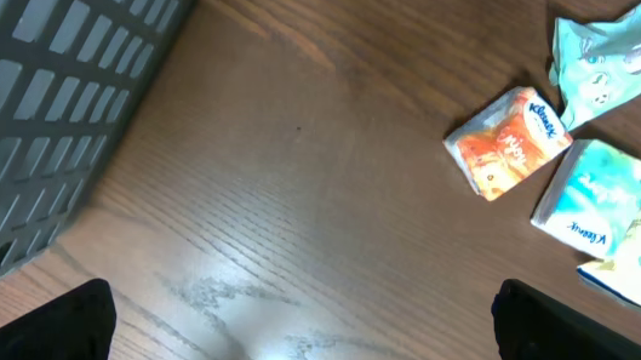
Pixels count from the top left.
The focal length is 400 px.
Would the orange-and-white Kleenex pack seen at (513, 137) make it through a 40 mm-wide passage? No
